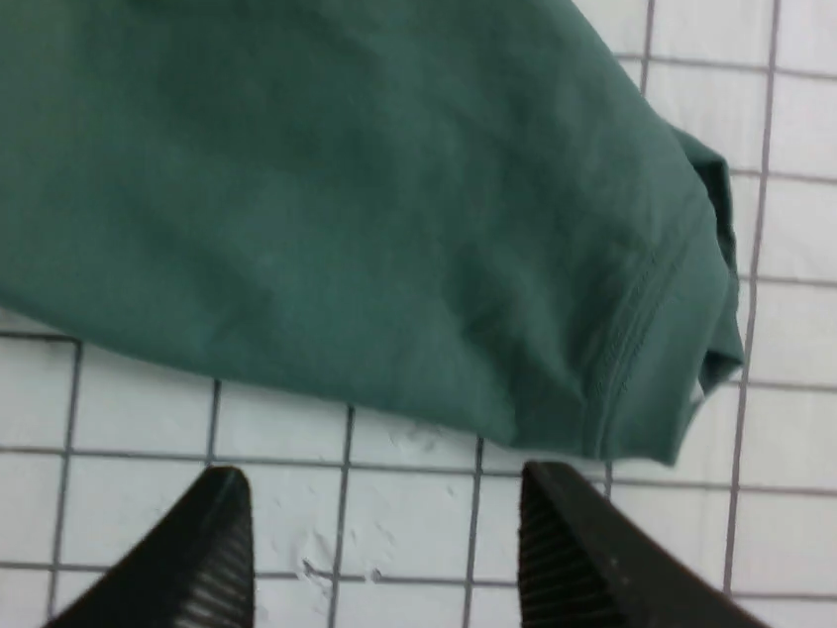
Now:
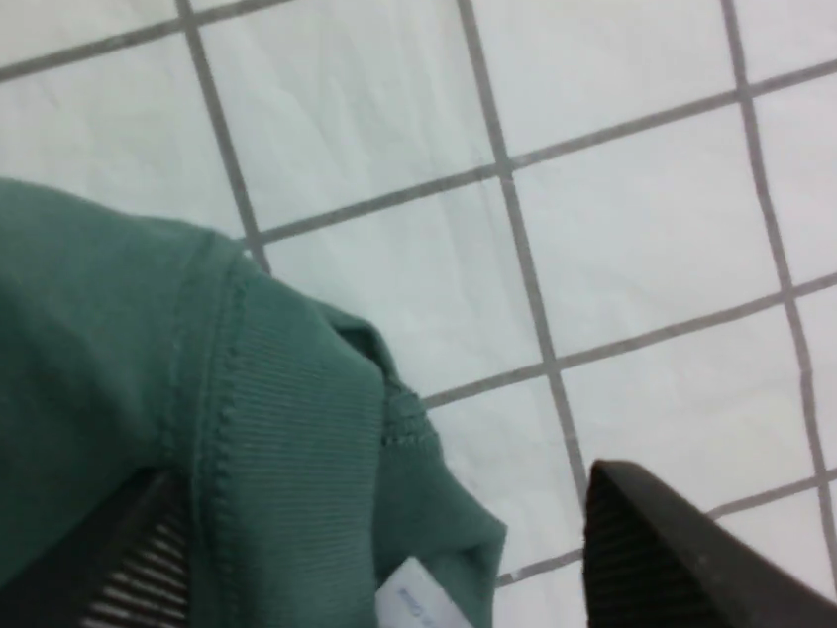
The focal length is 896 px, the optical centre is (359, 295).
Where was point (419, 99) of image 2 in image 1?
[734, 125]
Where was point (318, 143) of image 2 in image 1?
[682, 126]
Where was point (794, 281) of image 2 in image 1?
out of view
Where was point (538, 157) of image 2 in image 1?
[779, 173]
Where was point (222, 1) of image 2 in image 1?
[664, 48]
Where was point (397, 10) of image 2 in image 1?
[738, 82]
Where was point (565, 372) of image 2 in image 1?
[757, 284]
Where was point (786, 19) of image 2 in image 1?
out of view
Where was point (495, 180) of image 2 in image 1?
[756, 176]
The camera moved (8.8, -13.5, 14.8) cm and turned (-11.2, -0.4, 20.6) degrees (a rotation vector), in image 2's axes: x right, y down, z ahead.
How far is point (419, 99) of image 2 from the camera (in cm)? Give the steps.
Match in image 1: (734, 125)
Lens distortion: small
With the camera's turn undone = (734, 125) rotated by (11.2, 0.4, -20.6) degrees = (646, -199)
Parallax in y = -199 − 99 = -298 px
Pixels from centre = -199 − 295 = -494 px
Depth = (focal length × move down − pixels from centre × move ahead) ÷ parallax = (896 × (-13.5) − (-494) × 14.8) ÷ (-298) = (-12096 − (-7311.2)) ÷ (-298) = -4784.8 ÷ (-298) = 16.1 cm
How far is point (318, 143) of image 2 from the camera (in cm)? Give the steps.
Match in image 1: (682, 126)
Lens distortion: small
With the camera's turn undone = (682, 126) rotated by (11.2, 0.4, -20.6) degrees = (594, -177)
Parallax in y = -177 − 143 = -320 px
Pixels from centre = -177 − 295 = -472 px
Depth = (focal length × move down − pixels from centre × move ahead) ÷ parallax = (896 × (-13.5) − (-472) × 14.8) ÷ (-320) = (-12096 − (-6985.6)) ÷ (-320) = -5110.4 ÷ (-320) = 16.0 cm
